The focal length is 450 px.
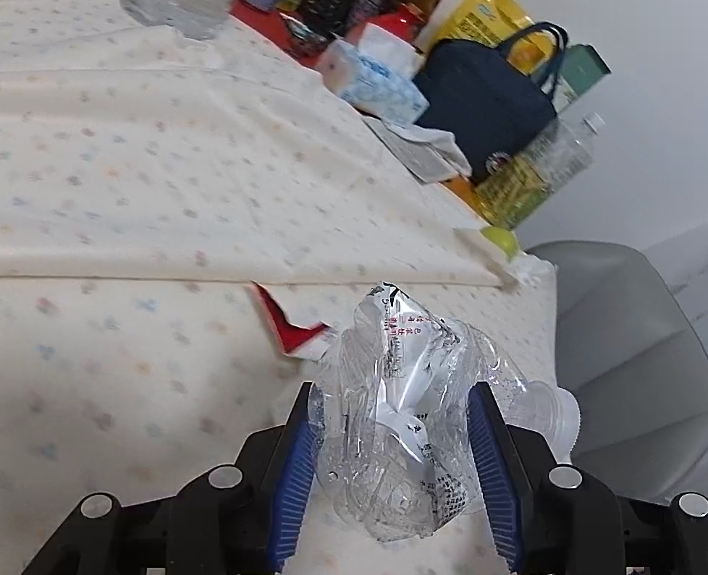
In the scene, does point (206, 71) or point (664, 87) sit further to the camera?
point (664, 87)

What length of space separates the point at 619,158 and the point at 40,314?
3.796 feet

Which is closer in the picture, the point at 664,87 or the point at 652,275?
the point at 652,275

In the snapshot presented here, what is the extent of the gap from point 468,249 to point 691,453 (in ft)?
1.499

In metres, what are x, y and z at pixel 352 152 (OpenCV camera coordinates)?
(-0.002, -0.129, 0.413)

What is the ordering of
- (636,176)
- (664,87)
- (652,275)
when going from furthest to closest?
(636,176) → (664,87) → (652,275)

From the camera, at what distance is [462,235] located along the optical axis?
0.447m

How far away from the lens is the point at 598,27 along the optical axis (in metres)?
0.762

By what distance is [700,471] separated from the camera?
0.795 metres

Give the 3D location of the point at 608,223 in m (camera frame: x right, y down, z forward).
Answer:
(0.675, -0.171, 1.042)

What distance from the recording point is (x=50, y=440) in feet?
0.424

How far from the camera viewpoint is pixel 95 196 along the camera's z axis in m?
0.204

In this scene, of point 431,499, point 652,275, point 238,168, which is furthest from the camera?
point 652,275

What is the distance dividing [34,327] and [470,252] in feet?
1.318

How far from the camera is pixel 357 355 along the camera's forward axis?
136 millimetres

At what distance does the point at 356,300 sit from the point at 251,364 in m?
0.106

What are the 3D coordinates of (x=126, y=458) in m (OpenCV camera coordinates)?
(-0.089, 0.065, 0.147)

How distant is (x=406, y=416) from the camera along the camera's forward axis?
13.2 cm

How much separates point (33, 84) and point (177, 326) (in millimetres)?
174

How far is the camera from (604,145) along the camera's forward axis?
92.4 centimetres

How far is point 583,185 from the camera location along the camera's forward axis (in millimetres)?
997

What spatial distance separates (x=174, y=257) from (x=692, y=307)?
128.1 centimetres

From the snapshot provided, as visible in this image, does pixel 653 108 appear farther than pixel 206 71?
Yes
